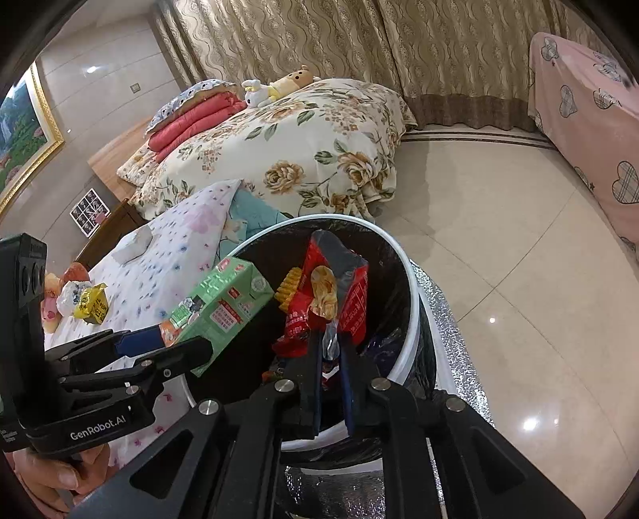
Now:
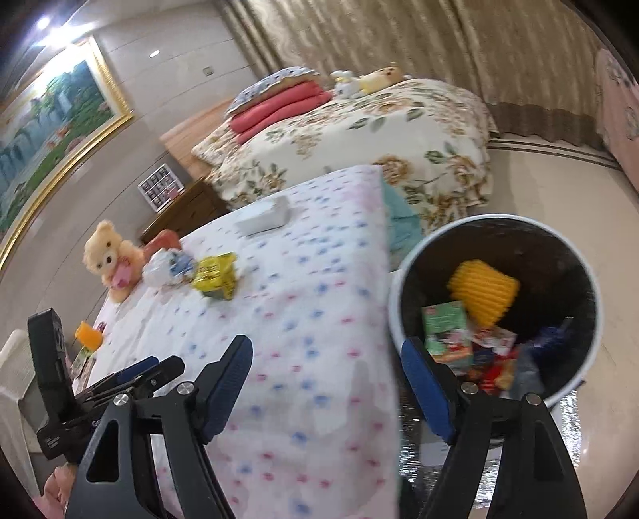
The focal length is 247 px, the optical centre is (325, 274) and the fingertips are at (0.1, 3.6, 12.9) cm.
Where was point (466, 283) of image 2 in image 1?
[284, 294]
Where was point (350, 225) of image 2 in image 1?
[174, 250]
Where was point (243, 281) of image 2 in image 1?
[110, 307]
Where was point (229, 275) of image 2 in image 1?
[99, 303]
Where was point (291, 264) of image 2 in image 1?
[135, 290]
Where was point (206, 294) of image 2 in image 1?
[86, 320]
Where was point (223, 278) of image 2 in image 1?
[93, 306]
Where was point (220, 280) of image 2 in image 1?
[90, 309]
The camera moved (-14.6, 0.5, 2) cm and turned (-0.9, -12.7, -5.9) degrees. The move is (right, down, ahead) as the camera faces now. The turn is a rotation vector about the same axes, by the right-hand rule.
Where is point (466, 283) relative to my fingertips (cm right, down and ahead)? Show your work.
Same point in image 1: (284, 294)
Lens distortion: too large to triangulate
Depth: about 24.3 cm
Right of the camera: about 15.8 cm
Down from the camera: about 1.0 cm
Offset = (right, down, depth) - fingertips = (15.8, 1.0, 24.3) - (0.1, 3.6, 12.9) = (15.7, -2.6, 11.4) cm
Would closing now pinch that exact spot? no
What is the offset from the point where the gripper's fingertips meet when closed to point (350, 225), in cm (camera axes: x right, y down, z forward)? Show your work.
Same point in image 1: (174, 250)
Lens distortion: too large to triangulate
Depth: about 27.2 cm
Right of the camera = (x - centre x) * depth / focal length = (350 - 325) * 27.2 / 247 = 2.8 cm
Down from the camera = (y - centre y) * depth / focal length = (225 - 274) * 27.2 / 247 = -5.4 cm
Offset = (right, down, depth) - fingertips = (2.8, -5.4, 27.2) - (0.1, 3.6, 12.9) = (2.7, -9.0, 14.3) cm
Would closing now pinch that exact spot? no
